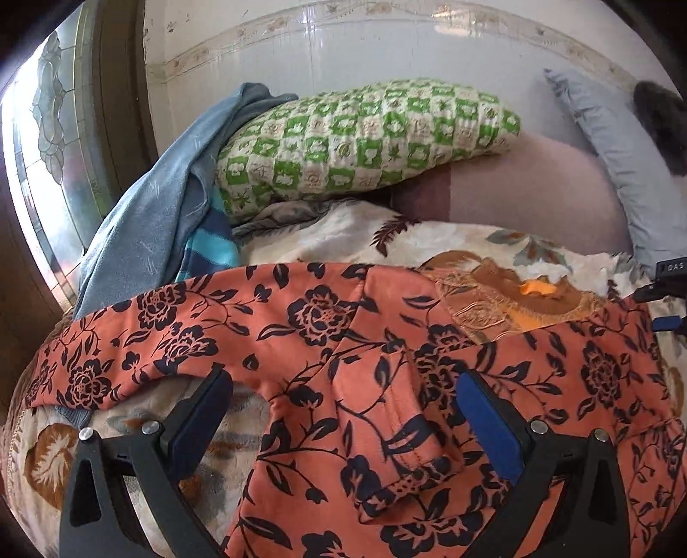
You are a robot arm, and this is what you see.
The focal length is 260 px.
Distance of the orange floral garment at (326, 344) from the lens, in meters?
The camera is 0.223 meters from the orange floral garment at (326, 344).
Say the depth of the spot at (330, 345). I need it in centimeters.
Roughly 22.1 centimeters.
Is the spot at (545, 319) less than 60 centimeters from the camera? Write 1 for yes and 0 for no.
1
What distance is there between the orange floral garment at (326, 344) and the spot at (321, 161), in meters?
About 0.253 meters.
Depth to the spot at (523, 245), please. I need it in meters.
It's roughly 0.343 meters from the lens.
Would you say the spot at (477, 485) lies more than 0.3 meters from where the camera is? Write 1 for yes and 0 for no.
0
